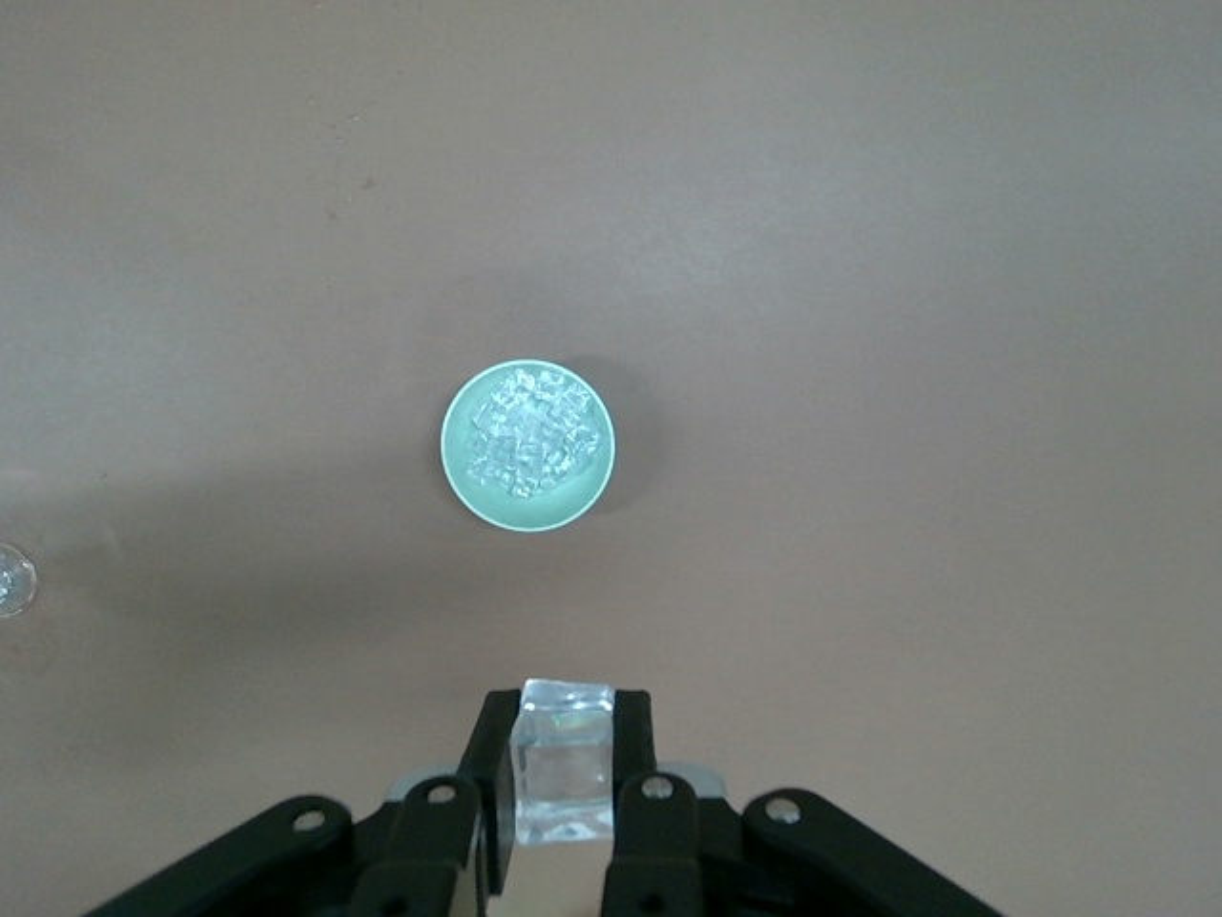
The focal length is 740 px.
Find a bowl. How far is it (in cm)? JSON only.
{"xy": [463, 470], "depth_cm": 58.9}
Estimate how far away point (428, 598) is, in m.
0.646
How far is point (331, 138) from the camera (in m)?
0.577
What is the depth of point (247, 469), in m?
0.624
